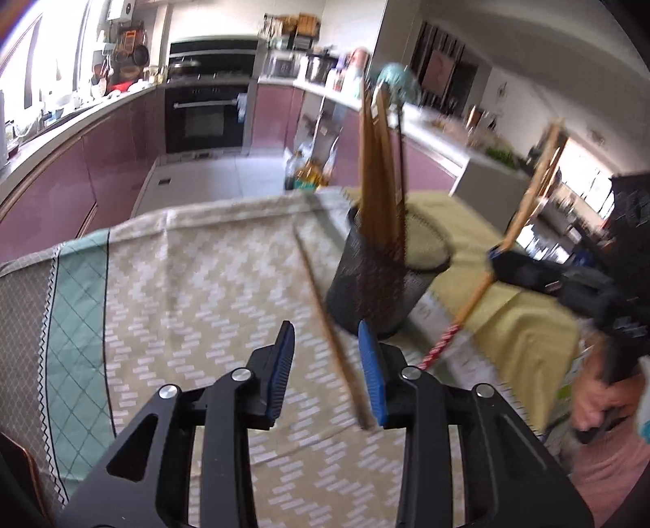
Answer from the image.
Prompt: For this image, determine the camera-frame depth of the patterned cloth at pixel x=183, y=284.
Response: About 0.214 metres.

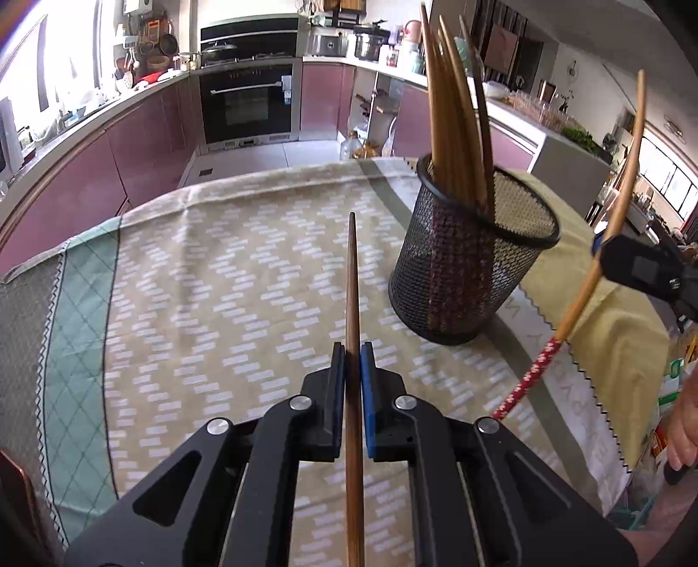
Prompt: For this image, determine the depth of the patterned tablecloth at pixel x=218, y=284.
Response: About 0.180 metres.

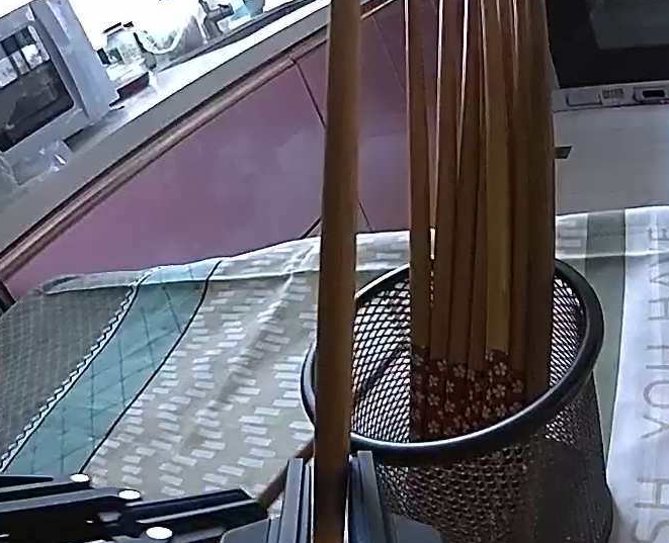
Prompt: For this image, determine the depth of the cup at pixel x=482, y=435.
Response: About 0.138 metres.

